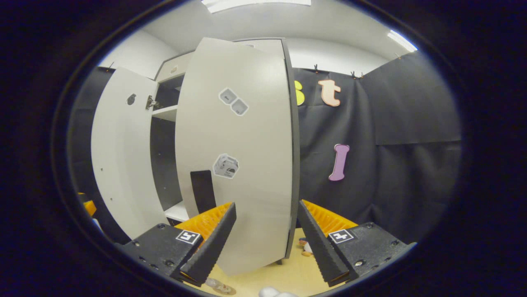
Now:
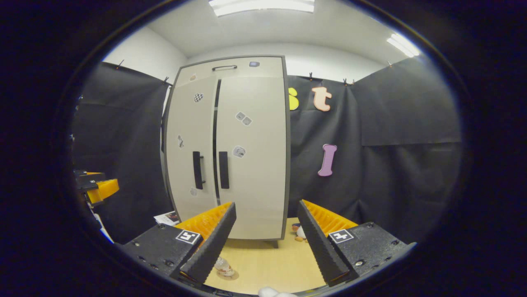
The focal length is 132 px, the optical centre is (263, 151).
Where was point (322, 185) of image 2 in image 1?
[333, 190]
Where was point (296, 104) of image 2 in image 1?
[302, 99]
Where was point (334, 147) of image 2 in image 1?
[346, 148]
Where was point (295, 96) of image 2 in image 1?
[301, 90]
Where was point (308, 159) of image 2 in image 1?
[317, 162]
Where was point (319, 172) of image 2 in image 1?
[330, 176]
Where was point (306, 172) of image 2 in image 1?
[316, 177]
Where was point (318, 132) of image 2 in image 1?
[328, 131]
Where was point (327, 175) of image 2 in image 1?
[339, 179]
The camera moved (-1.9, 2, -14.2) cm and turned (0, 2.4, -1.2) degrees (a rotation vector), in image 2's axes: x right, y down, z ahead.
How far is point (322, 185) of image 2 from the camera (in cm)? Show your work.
Match in image 1: (333, 190)
Lens distortion: too large to triangulate
Depth by eye ≈ 101.7 cm
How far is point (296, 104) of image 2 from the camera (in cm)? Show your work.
Match in image 1: (302, 99)
Lens distortion: too large to triangulate
Depth by eye ≈ 102.6 cm
